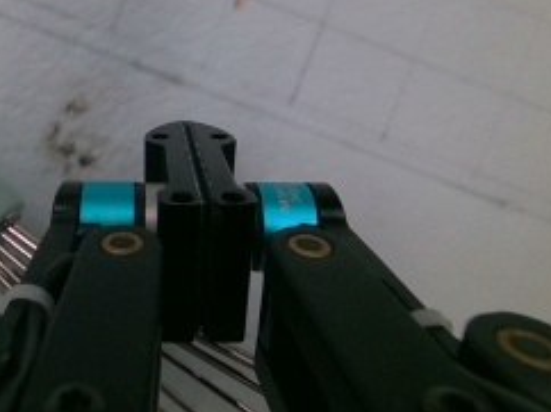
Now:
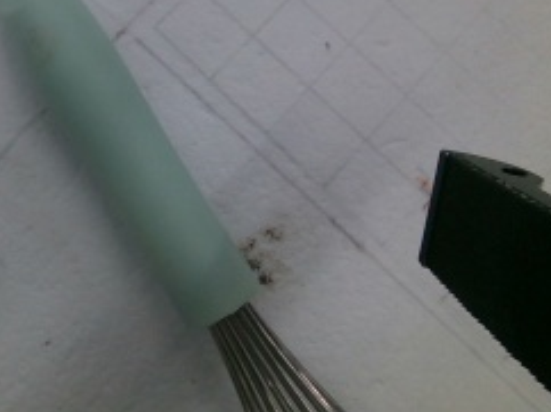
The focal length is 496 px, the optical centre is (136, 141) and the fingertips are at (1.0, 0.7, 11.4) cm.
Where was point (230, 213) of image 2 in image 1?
[20, 104]
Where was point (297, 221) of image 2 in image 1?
[97, 83]
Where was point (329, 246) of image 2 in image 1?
[142, 95]
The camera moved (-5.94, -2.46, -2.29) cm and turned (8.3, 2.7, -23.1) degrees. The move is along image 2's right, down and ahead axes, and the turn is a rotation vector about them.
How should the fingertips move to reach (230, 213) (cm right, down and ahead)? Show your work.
Same point in image 1: (20, 104)
Lens distortion: small
Without the rotation = (20, 104) rotated by (-8.3, -2.7, 23.1) degrees = (6, 127)
Shift in x = 6 - 230 = -224 px
Pixels from centre = 6 - 136 = -130 px
Depth = (focal length * move right - pixels from centre * move ahead) / shift = (496 * (-5.94) - (-130) * (-2.29)) / (-224) = (-2946.24 - 297.7) / (-224) = -3243.94 / (-224) = 14.5 cm
Right of the camera = (x - centre x) * depth / focal length = (230 - 136) * 14.5 / 496 = 2.7 cm
Down from the camera = (y - centre y) * depth / focal length = (213 - 141) * 14.5 / 496 = 2.1 cm
From the fingertips = (right, down, depth) - fingertips = (2.7, 2.1, 14.5) - (1.0, 0.7, 11.4) = (1.7, 1.4, 3.1) cm
Between the fingers? no
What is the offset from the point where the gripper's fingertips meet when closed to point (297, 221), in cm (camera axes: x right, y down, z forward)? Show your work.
Same point in image 1: (97, 83)
Lens distortion: small
Without the rotation = (97, 83) rotated by (-8.3, -2.7, 23.1) degrees = (86, 138)
Shift in x = 86 - 297 = -211 px
Pixels from centre = 86 - 136 = -50 px
Depth = (focal length * move right - pixels from centre * move ahead) / shift = (496 * (-5.94) - (-50) * (-2.29)) / (-211) = (-2946.24 - 114.5) / (-211) = -3060.74 / (-211) = 14.5 cm
Right of the camera = (x - centre x) * depth / focal length = (297 - 136) * 14.5 / 496 = 4.7 cm
Down from the camera = (y - centre y) * depth / focal length = (221 - 141) * 14.5 / 496 = 2.3 cm
From the fingertips = (right, down, depth) - fingertips = (4.7, 2.3, 14.5) - (1.0, 0.7, 11.4) = (3.7, 1.6, 3.1) cm
Between the fingers? no
